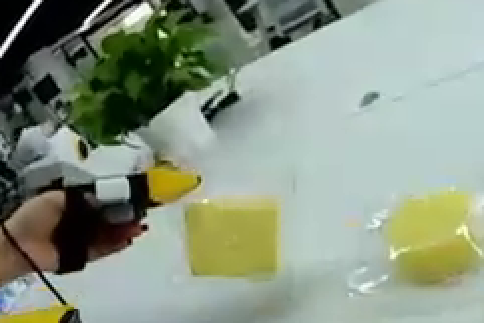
<question>To put the plant at the image centre by sliding the object itself, should it move right or left?</question>
<answer>Right</answer>
<question>Were the wrist camera rolled upside down about its lens axis, would the plant show up to the left or right of the yellow silicone block at pixel (x=234, y=244)?</question>
<answer>Right</answer>
<question>If the camera can't move and both are equally far away, which of the yellow silicone block at pixel (x=234, y=244) or the plant would need a more telephoto setting to fill the picture?</question>
<answer>The yellow silicone block</answer>
<question>If the camera fired its flash, would the yellow silicone block at pixel (x=234, y=244) catch more of that light than the plant?</question>
<answer>Yes</answer>
<question>Would a stick that only spans the distance from the camera to the plant be long enough to touch the yellow silicone block at pixel (x=234, y=244) from the camera?</question>
<answer>Yes</answer>
<question>If the arm's fingers were set just wide enough for the yellow silicone block at pixel (x=234, y=244), would they be too narrow for the plant?</question>
<answer>Yes</answer>
